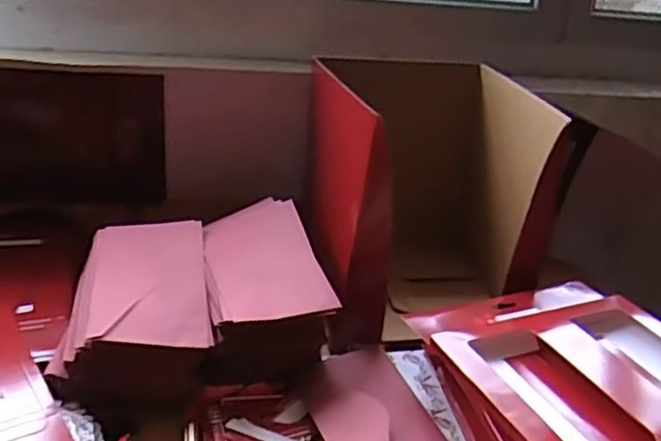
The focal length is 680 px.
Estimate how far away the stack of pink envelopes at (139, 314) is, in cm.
59.4
